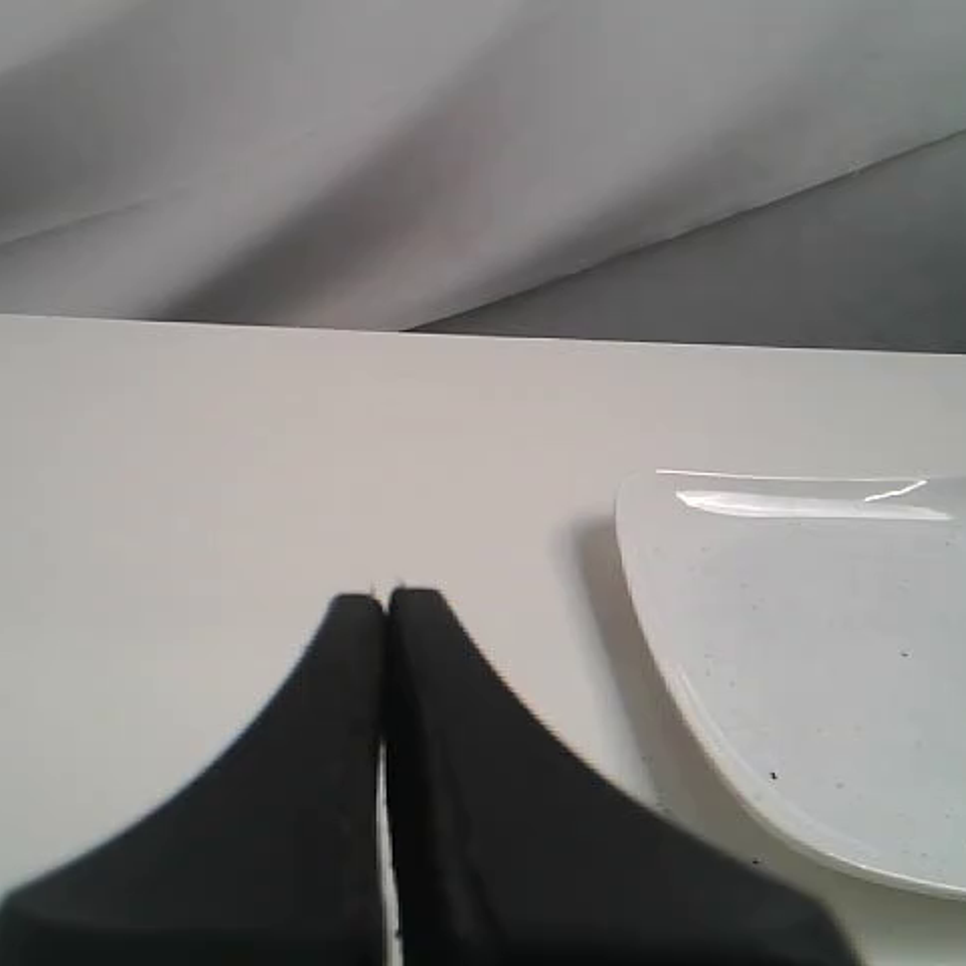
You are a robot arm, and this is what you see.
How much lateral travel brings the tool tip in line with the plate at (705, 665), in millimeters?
Right: 126 mm
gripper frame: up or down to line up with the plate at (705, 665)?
Down
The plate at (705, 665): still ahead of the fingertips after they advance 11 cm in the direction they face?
Yes
